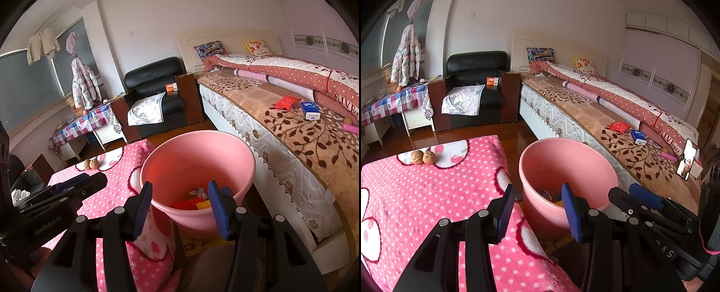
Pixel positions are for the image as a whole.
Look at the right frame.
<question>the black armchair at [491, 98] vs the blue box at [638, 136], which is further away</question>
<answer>the black armchair</answer>
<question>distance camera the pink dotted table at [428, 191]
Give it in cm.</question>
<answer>21.1 cm</answer>
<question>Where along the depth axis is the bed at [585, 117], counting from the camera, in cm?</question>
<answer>61.2 cm</answer>
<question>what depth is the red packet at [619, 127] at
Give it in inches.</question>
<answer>19.7 in</answer>
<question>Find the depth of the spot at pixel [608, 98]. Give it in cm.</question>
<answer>68.4 cm</answer>
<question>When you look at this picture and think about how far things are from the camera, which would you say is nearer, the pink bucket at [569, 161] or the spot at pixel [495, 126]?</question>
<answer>the pink bucket at [569, 161]</answer>
